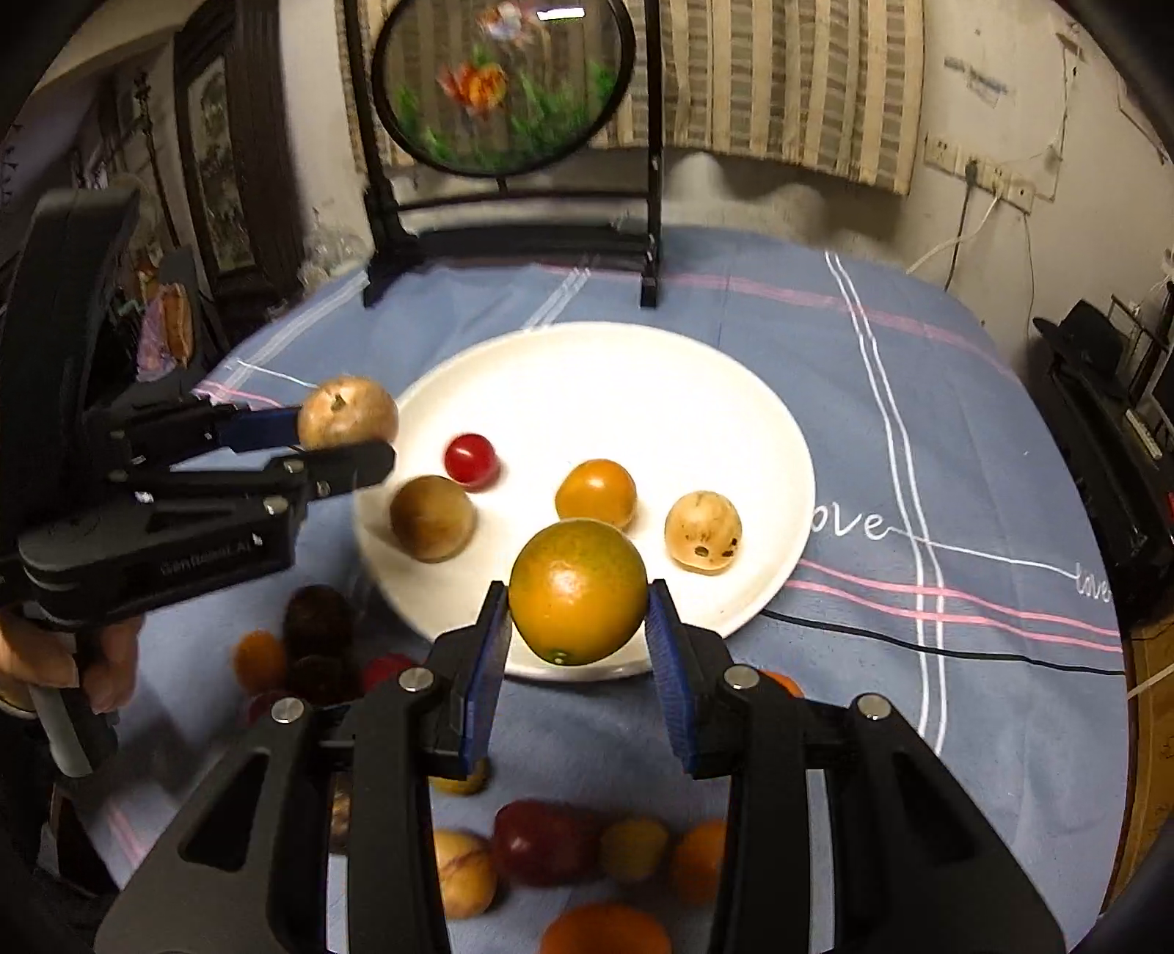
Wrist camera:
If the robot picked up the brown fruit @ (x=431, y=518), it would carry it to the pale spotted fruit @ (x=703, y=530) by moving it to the right in the frame.
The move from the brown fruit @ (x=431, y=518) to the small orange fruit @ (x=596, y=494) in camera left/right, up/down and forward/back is 81 millimetres right, 12 millimetres up and 1 millimetre back.
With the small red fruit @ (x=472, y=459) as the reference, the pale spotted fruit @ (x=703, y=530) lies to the right in the picture.
